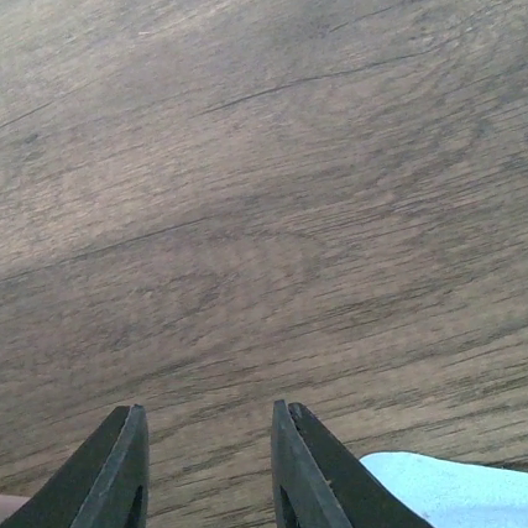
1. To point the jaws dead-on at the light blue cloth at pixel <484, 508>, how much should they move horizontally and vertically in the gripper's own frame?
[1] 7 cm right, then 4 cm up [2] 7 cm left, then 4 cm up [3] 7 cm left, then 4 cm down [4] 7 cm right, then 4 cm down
4
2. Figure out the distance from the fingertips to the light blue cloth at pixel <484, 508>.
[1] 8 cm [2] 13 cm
1
